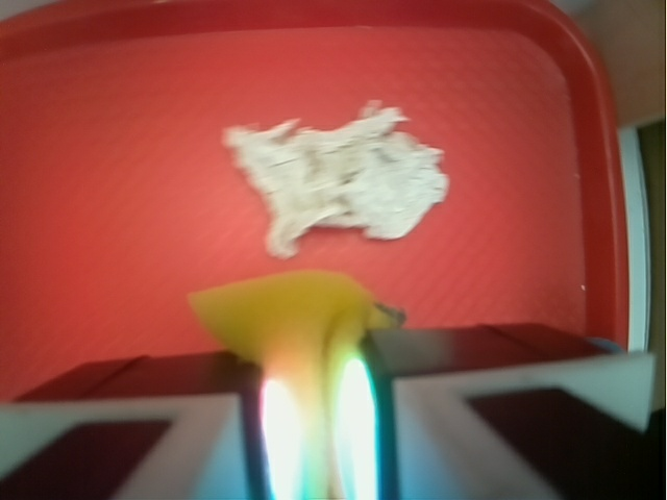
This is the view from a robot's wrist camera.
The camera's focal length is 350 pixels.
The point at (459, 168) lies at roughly 176mm from the camera.
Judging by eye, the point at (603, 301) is 179mm from the camera.
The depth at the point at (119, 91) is 160mm.
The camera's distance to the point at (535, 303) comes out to 183mm.
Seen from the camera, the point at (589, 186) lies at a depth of 180mm.
